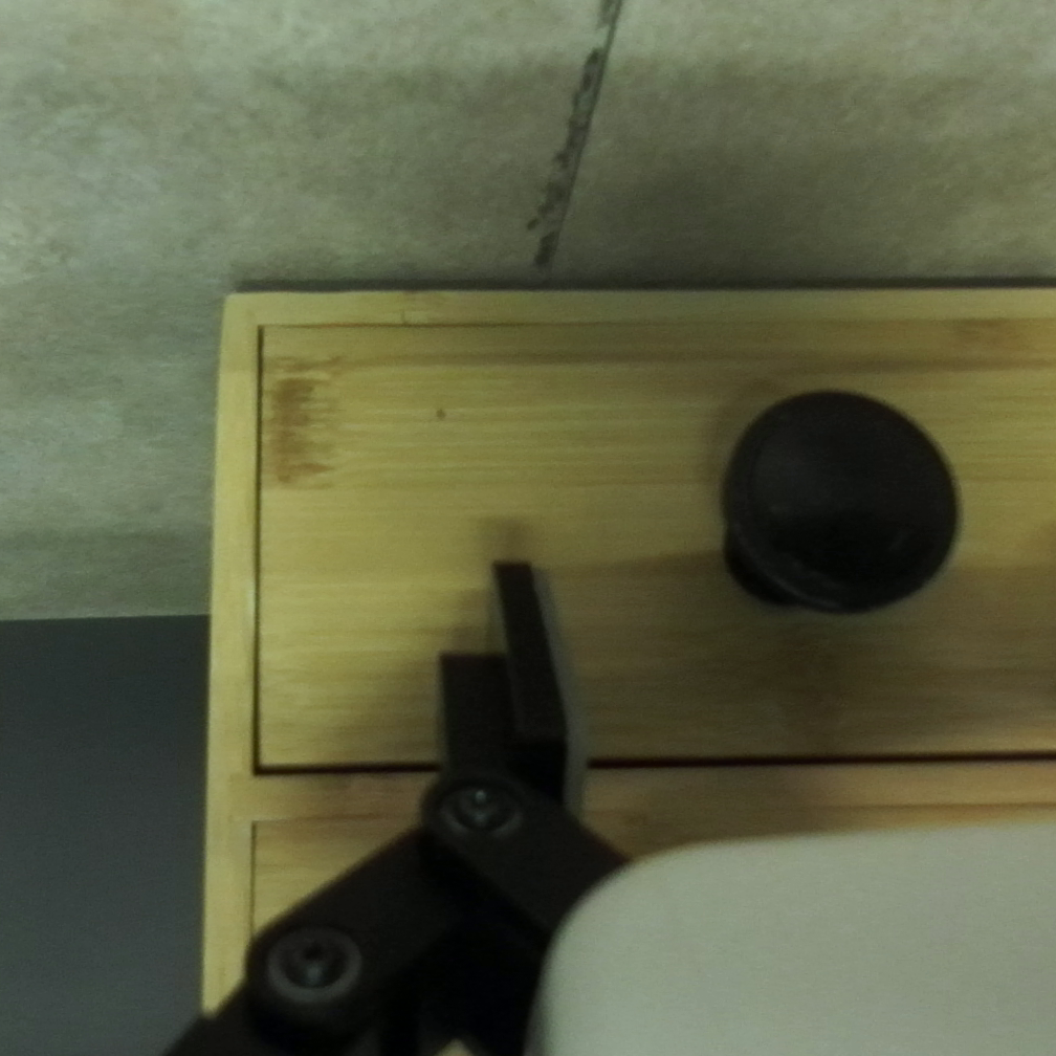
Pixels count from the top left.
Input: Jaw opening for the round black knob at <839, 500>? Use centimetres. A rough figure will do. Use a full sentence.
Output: The real-world width of the round black knob at <839, 500> is close to 3 centimetres.
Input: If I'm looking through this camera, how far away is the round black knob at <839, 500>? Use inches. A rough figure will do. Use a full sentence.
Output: Relative to the camera, the round black knob at <839, 500> sits at a depth of 6 inches.
